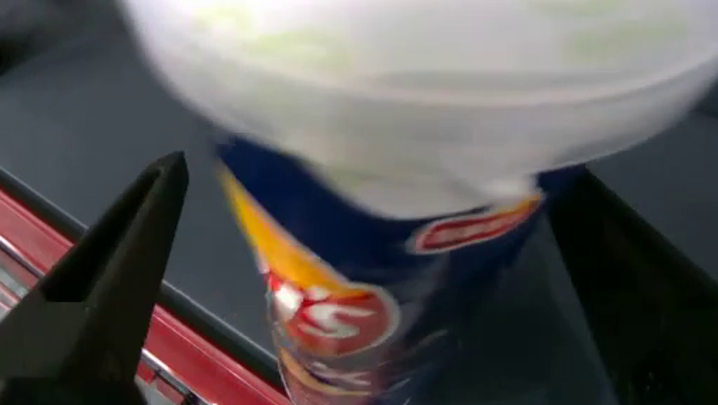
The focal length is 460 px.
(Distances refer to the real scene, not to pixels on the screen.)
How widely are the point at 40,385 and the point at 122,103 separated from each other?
280 millimetres

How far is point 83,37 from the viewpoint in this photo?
0.337 m

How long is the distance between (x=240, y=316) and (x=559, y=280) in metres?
0.163

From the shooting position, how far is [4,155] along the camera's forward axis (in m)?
0.273

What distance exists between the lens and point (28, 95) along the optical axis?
302mm

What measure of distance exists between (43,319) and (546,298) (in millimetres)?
227

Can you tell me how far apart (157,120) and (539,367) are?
259 mm

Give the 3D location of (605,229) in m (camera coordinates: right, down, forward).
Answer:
(0.050, 0.005, 0.099)

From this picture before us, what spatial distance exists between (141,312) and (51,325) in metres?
0.023

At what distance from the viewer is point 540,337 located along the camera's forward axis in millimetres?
233

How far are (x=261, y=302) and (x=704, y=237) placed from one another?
0.244m

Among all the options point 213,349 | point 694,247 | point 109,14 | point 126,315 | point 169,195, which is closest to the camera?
point 126,315

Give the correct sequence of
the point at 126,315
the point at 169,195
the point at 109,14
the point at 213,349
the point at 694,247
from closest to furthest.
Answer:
the point at 126,315 < the point at 169,195 < the point at 213,349 < the point at 694,247 < the point at 109,14

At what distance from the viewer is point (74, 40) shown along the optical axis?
13.18 inches

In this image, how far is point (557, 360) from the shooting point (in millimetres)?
228

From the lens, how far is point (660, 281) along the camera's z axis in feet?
0.284

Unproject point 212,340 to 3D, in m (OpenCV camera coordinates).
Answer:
(-0.069, 0.065, 0.218)

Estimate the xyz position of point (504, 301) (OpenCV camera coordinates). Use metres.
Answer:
(0.073, 0.049, 0.242)

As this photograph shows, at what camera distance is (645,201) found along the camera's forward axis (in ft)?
0.933

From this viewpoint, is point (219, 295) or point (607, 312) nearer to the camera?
point (607, 312)

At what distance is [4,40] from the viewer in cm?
33.3

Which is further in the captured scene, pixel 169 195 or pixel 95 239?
pixel 169 195
